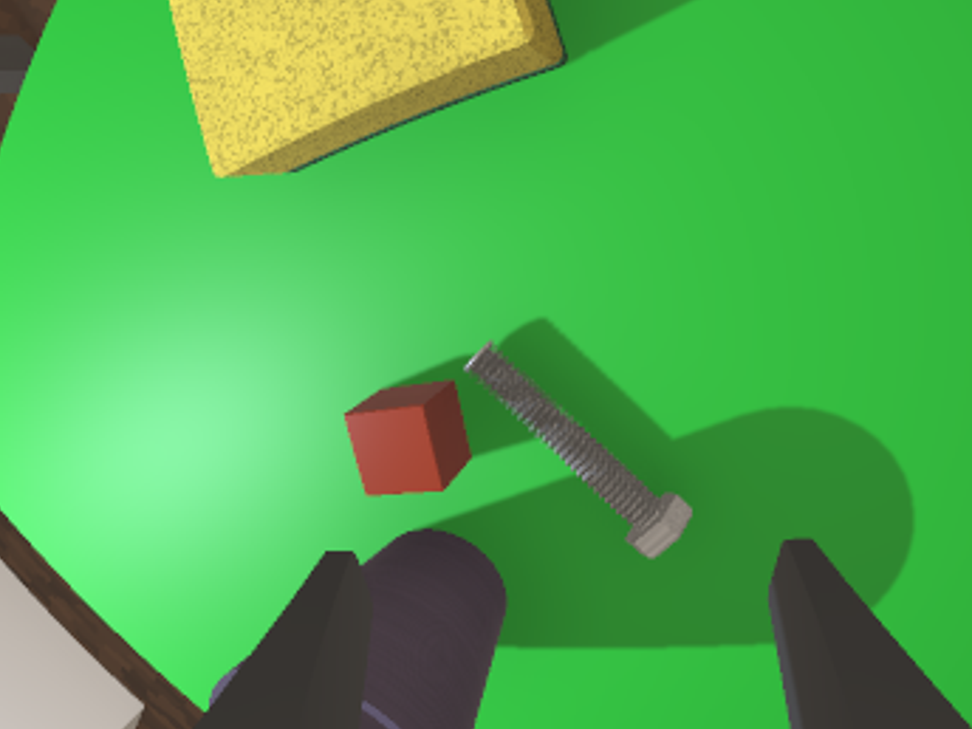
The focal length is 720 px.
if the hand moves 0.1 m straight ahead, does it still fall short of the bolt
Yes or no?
no

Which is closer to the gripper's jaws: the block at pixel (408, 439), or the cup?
the cup

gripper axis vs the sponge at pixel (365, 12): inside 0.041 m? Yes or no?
no

